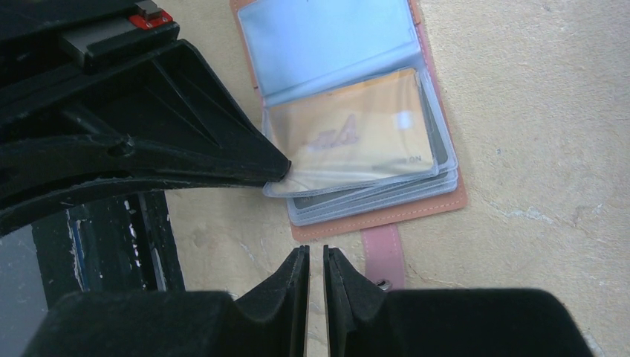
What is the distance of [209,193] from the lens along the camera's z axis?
229 millimetres

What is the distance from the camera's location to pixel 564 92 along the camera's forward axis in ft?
0.51

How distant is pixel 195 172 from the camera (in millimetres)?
144

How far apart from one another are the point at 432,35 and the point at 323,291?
163 mm

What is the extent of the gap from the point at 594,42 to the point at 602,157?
55 millimetres

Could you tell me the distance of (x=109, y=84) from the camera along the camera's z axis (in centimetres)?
12.2

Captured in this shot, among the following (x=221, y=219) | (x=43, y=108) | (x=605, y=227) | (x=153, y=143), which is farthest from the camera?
(x=221, y=219)

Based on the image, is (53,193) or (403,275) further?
(403,275)

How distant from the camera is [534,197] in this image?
0.17 metres

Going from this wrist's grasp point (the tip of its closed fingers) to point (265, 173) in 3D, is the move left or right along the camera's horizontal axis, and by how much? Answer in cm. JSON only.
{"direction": "left", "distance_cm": 2.6}

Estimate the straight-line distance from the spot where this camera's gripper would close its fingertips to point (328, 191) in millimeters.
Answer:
40

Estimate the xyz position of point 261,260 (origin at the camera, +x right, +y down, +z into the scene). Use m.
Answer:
(-0.041, 0.053, 0.220)

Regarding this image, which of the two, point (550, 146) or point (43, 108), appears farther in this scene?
point (550, 146)

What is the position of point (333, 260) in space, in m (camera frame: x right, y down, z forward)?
(0.005, 0.029, 0.120)

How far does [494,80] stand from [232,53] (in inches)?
6.26

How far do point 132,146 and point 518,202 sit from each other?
0.594 feet

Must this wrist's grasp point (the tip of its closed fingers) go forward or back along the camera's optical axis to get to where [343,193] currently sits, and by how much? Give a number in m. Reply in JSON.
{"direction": "forward", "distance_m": 0.036}

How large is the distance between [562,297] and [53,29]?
0.25m

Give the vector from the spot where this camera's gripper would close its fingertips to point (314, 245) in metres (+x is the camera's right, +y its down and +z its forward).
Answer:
(-0.002, 0.013, 0.058)

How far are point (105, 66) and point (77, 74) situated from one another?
0.034ft

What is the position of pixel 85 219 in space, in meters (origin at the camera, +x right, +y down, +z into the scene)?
(-0.196, 0.030, 0.265)

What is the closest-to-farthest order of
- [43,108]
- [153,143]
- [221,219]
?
[43,108] → [153,143] → [221,219]

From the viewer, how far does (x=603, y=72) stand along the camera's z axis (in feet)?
0.49

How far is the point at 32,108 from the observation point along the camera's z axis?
0.326 ft

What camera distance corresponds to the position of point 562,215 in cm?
16.1

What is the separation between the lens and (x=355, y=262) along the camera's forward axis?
7.82 inches
